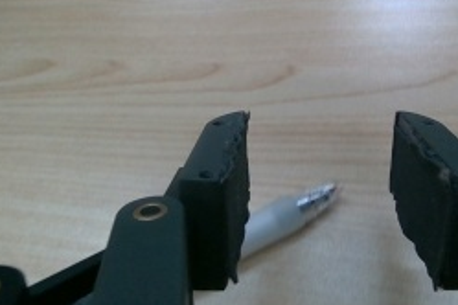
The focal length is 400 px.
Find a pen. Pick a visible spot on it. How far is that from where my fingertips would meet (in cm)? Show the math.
Where the fingertips would meet: at (319, 149), depth ≈ 11.2 cm
Pen: at (291, 217), depth ≈ 12.6 cm
Ahead = object depth - fingertip depth = 12.6 - 11.2 = 1.4 cm
Right of the fingertips ≈ -0.8 cm
Down from the fingertips ≈ 2.3 cm
Distance = √(ahead² + right² + down²) = √(1.4² + (-0.8)² + 2.3²) = 2.8 cm
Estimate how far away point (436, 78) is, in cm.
16.0
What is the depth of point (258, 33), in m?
0.19
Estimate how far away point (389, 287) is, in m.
0.12
